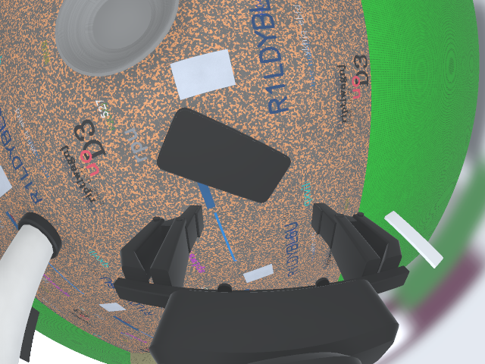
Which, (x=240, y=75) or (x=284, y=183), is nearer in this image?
(x=240, y=75)

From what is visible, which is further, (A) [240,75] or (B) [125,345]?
(B) [125,345]

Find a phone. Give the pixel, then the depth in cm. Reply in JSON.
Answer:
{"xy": [221, 157], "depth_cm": 22.2}

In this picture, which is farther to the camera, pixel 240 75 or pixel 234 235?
pixel 234 235

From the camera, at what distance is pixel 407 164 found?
139.5 cm

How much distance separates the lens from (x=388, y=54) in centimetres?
83.1

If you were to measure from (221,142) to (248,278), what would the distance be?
11.54 inches

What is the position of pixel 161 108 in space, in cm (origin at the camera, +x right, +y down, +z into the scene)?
(-8.4, -7.6, 18.5)

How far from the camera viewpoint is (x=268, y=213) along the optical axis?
0.970 ft

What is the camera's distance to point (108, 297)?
312 millimetres

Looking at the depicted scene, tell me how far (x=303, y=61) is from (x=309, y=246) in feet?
1.09

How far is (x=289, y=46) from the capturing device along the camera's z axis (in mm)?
182

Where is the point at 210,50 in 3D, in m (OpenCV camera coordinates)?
(-0.032, -0.133, 0.168)

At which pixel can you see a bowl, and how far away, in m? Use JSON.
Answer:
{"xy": [110, 33], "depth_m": 0.125}

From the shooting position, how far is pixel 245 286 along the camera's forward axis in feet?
1.28

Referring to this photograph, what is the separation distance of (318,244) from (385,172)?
1.40m

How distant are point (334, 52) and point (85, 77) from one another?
0.29m

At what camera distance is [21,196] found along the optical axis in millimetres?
165

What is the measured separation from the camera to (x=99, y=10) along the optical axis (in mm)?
106
